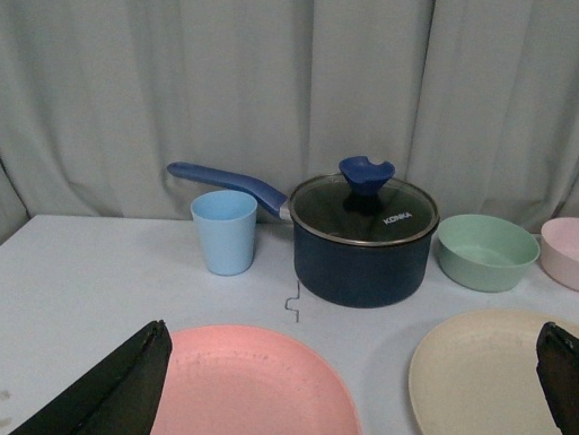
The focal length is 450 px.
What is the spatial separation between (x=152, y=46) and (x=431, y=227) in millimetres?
372

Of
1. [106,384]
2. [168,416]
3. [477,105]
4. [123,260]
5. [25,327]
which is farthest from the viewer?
[123,260]

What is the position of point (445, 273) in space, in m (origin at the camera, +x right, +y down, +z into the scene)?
(0.194, 0.070, 0.552)

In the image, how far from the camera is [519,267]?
1.623 ft

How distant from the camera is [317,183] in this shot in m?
0.556

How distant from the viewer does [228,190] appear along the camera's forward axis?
1.825 feet

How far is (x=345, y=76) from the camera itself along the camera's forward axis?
0.513m

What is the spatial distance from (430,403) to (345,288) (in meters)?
0.151

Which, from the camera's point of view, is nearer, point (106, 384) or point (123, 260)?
point (106, 384)

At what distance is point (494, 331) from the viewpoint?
441 mm

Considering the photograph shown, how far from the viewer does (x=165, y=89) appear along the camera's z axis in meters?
0.549

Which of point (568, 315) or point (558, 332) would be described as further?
point (568, 315)

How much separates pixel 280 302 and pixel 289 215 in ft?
0.336

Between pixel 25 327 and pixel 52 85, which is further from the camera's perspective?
pixel 52 85

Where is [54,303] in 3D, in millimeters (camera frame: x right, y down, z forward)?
(-264, 97, 509)

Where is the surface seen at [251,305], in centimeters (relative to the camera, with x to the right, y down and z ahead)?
(-4.3, 9.9, 50.5)

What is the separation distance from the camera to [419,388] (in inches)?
15.09

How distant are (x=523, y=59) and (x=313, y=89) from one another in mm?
240

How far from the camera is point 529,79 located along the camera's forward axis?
0.517 m

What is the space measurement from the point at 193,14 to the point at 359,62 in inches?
7.33

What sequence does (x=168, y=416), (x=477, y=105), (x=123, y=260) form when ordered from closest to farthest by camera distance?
1. (x=168, y=416)
2. (x=477, y=105)
3. (x=123, y=260)

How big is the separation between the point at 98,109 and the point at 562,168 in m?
0.584

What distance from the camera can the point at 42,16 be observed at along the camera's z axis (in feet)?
1.682
